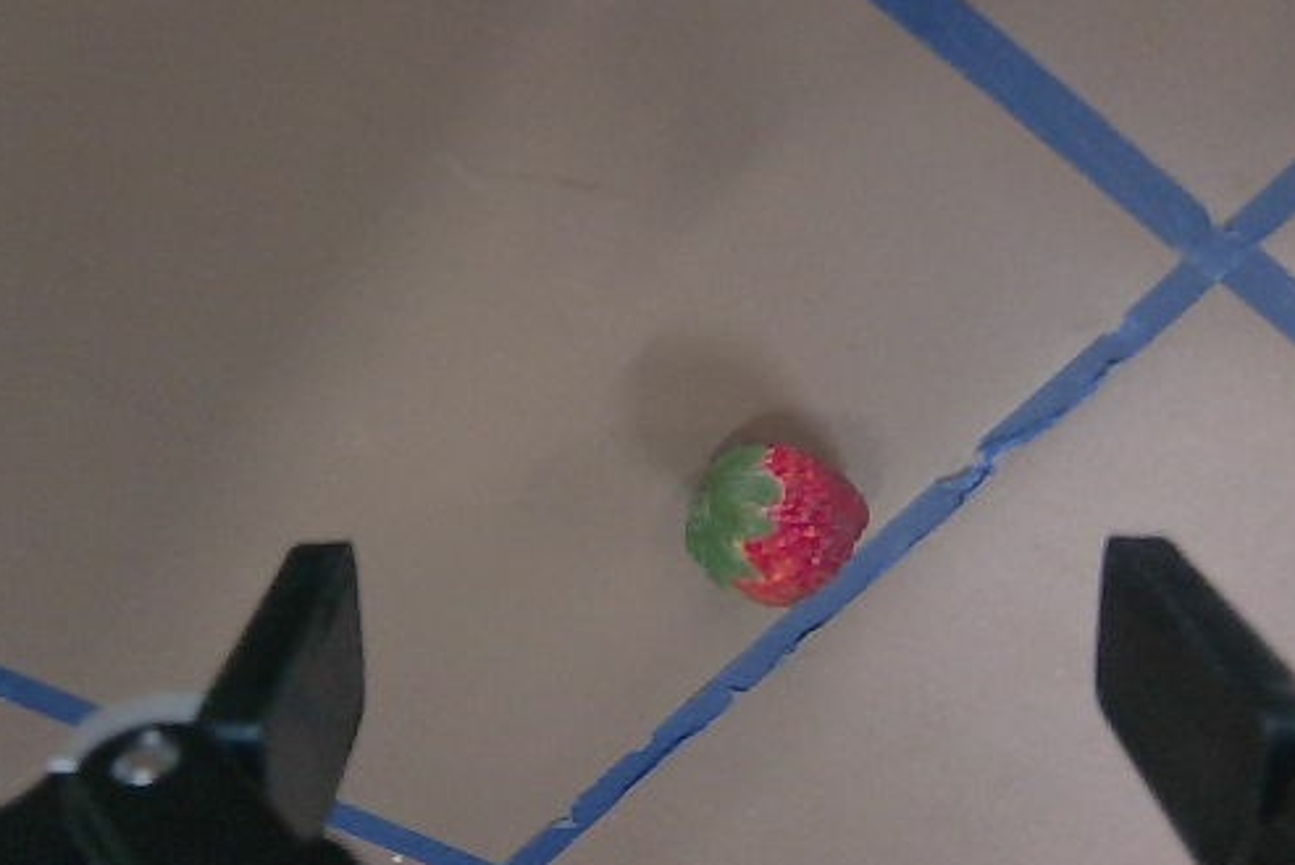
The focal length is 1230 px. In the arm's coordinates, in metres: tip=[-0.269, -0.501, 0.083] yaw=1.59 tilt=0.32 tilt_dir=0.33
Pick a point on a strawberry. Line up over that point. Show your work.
Strawberry: pixel (776, 524)
Spot straight below the gripper: (659, 262)
Error right in the image ≈ 0.019 m
Error up in the image ≈ -0.044 m
Image right, in the arm's axes = (cos(yaw), sin(yaw)) = (cos(1.59), sin(1.59)) = (-0.019, 1.000)
Image up, in the arm's axes = (-sin(yaw), cos(yaw)) = (-1.000, -0.019)
Move = error right × image right + error up × image up = 0.019 × (-0.019, 1.000) + (-0.044) × (-1.000, -0.019) = (0.044, 0.020) m
Goal = tip + move = (-0.269, -0.501) + (0.044, 0.020) = (-0.225, -0.481) m
Distance to move = √(0.044² + 0.020²) = 0.048 m
Lined up before moving (within 0.02 m)? 0.048 ≥ 0.02, so no
